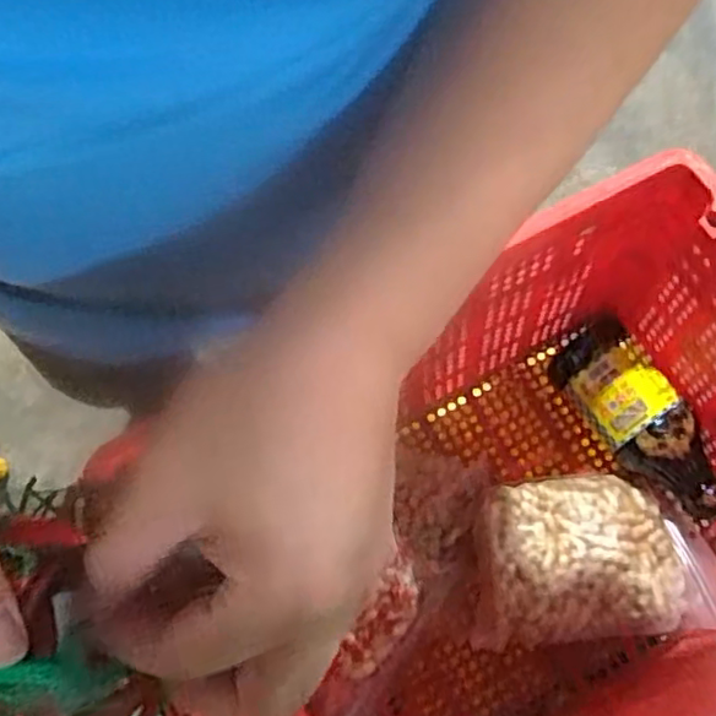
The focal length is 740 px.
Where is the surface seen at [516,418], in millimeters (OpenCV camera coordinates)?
(185, 70, 860)

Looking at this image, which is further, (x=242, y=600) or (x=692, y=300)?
(x=692, y=300)

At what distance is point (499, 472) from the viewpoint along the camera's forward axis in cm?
85.6

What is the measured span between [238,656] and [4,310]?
0.252 metres

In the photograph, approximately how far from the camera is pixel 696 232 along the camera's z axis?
0.629 m

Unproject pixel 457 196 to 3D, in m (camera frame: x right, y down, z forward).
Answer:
(0.038, -0.061, 0.279)

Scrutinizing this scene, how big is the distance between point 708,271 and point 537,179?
43.5cm

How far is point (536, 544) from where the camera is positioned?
0.758 m

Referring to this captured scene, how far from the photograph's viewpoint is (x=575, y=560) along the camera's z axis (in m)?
0.751

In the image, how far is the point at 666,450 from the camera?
0.743 meters

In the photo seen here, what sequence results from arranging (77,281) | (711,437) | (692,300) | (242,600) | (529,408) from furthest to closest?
(529,408), (711,437), (692,300), (77,281), (242,600)

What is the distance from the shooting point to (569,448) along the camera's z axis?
2.795ft

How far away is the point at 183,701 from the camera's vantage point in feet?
0.900

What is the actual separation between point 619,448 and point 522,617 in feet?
0.666

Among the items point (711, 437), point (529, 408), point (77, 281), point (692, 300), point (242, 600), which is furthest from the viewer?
point (529, 408)

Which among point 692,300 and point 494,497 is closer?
point 692,300

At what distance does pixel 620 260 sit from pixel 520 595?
1.169 feet

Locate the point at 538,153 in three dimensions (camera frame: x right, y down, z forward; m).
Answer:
(0.068, -0.077, 0.275)

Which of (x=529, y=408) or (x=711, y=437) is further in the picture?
(x=529, y=408)

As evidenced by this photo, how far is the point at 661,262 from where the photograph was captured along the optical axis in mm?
705

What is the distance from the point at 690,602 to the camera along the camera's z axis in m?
0.755

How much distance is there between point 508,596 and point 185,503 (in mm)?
549

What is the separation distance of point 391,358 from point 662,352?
0.617 metres
